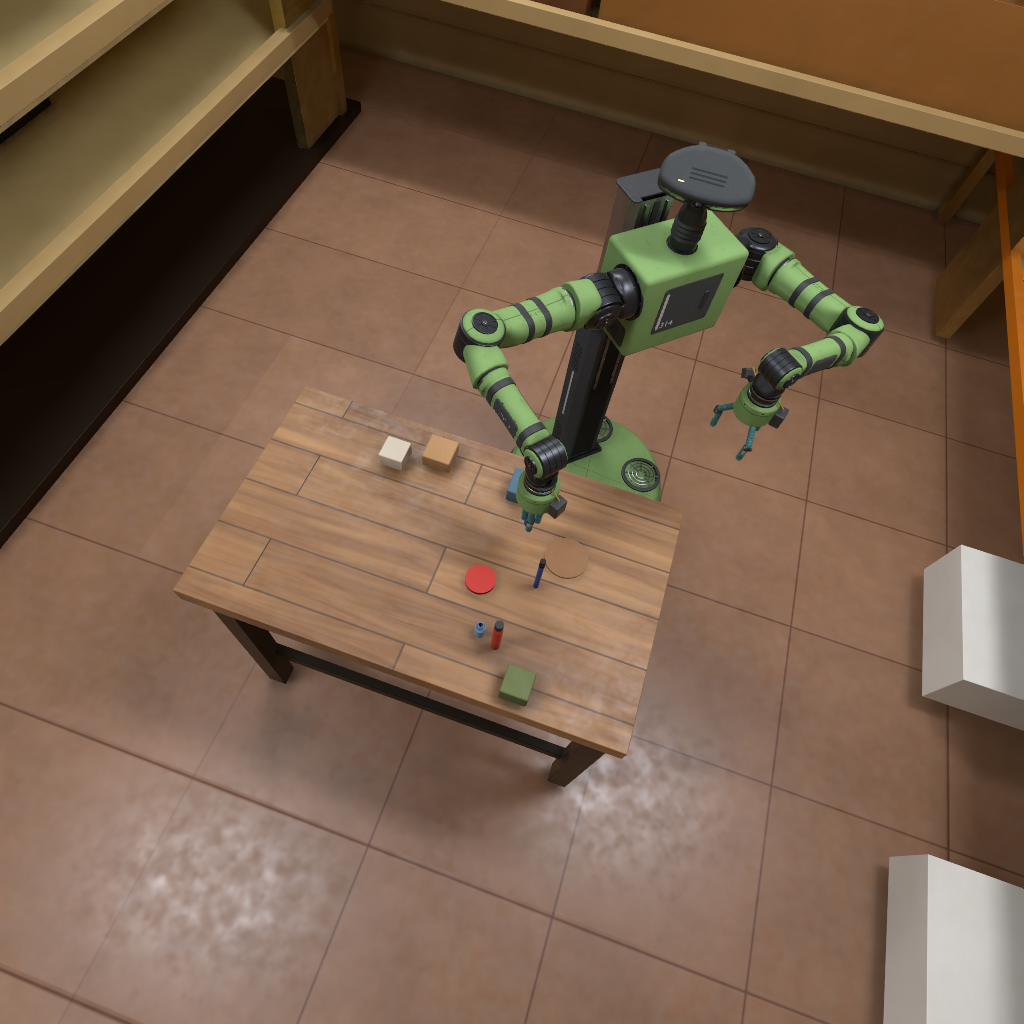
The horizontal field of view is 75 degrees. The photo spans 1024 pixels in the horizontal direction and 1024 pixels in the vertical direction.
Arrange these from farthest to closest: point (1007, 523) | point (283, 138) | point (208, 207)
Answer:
point (283, 138) → point (208, 207) → point (1007, 523)

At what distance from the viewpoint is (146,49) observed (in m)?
2.802

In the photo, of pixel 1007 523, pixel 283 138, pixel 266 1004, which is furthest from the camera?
pixel 283 138

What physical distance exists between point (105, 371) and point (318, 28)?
1.868m

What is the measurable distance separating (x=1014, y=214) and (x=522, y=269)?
2.045 m

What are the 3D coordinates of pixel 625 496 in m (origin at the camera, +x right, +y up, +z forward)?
(0.275, 0.038, 1.614)

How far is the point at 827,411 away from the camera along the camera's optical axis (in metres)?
2.841

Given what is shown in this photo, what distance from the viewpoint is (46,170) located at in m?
2.380

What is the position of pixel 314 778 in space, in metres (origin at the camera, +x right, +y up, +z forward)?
(-0.583, -0.786, 1.962)

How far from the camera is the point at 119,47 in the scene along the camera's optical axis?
279.2 centimetres

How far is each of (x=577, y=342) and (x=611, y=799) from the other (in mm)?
1355

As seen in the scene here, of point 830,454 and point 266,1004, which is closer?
point 266,1004

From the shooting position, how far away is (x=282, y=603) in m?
1.407

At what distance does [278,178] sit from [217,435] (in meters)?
1.481

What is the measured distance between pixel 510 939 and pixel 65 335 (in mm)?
2683

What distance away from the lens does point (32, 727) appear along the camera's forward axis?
1.963 metres

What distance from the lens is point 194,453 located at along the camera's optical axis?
2.467m

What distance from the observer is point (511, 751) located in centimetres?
204.8

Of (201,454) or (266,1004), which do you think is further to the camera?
(201,454)

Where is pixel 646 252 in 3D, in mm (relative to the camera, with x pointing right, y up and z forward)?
(286, 552, 1414)

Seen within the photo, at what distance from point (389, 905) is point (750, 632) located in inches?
56.10

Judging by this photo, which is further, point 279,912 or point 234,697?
point 234,697

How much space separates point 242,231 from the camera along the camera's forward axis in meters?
2.996
